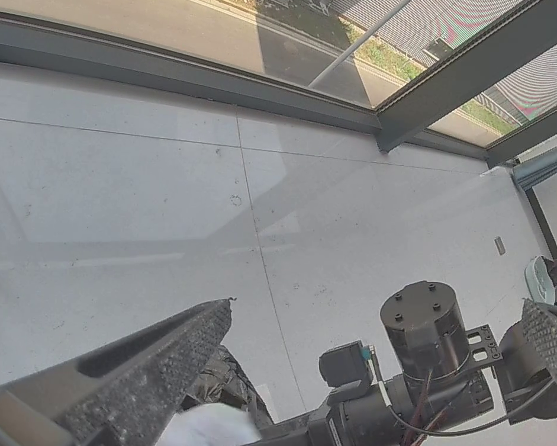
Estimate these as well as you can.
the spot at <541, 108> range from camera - 59.7 inches
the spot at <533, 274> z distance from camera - 68.7 inches
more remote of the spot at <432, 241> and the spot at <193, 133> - the spot at <432, 241>
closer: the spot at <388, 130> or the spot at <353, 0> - the spot at <353, 0>
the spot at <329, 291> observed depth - 34.2 inches
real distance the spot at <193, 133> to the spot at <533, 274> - 91.2 inches
